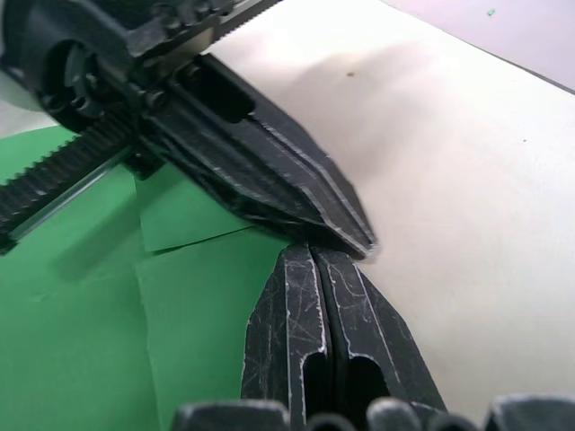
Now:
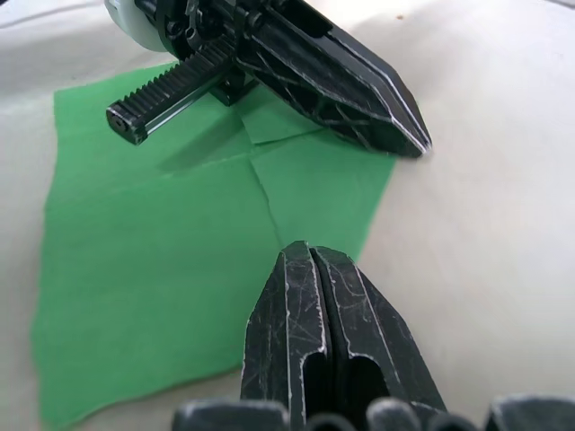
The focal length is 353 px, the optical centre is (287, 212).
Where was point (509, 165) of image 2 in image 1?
[460, 272]
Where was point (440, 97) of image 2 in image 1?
[389, 173]
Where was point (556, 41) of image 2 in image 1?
[518, 109]
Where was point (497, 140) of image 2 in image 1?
[448, 236]
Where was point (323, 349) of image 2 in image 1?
on the gripper
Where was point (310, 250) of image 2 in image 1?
on the gripper
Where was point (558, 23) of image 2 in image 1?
[520, 87]
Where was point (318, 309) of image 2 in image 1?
on the gripper
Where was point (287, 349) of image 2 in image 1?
on the gripper
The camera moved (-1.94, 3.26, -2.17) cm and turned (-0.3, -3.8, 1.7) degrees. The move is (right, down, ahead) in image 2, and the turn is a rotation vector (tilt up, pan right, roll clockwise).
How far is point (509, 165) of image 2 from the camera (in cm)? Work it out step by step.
Same point in image 1: (460, 272)
Lens distortion: small
With the camera's turn undone = (460, 272) rotated by (0.3, 3.8, -1.7) degrees = (492, 267)
Disparity in y = 267 - 165 = 102 px
Pixels from centre = 267 - 212 = 55 px
Depth = (focal length * move down - pixels from centre * move ahead) / disparity = (353 * 3.26 - 55 * (-2.17)) / 102 = (1150.78 - (-119.35)) / 102 = 1270.13 / 102 = 12.5 cm
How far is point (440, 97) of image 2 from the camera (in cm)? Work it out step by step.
Same point in image 1: (389, 173)
Lens distortion: small
With the camera's turn undone = (389, 173) rotated by (0.3, 3.8, -1.7) degrees = (414, 167)
Disparity in y = 167 - 97 = 70 px
Pixels from centre = 167 - 212 = -45 px
Depth = (focal length * move down - pixels from centre * move ahead) / disparity = (353 * 3.26 - (-45) * (-2.17)) / 70 = (1150.78 - 97.65) / 70 = 1053.13 / 70 = 15.0 cm
